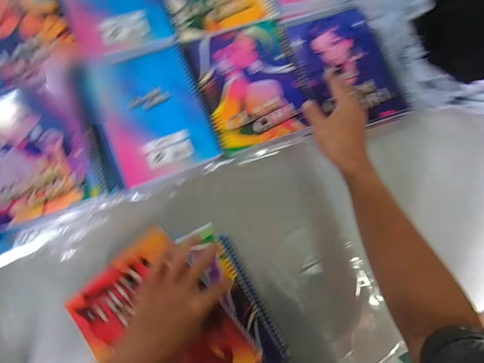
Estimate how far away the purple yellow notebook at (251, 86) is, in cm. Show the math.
Edges: (227, 31), (267, 141)
Physical size ≈ 18.6 cm
Size in the image = √((267 − 227)² + (141 − 31)²) = 117 px
Focal length ≈ 280 px
Depth = focal length × physical size ÷ size in the image = 280 × 18.6 ÷ 117 = 44.5 cm
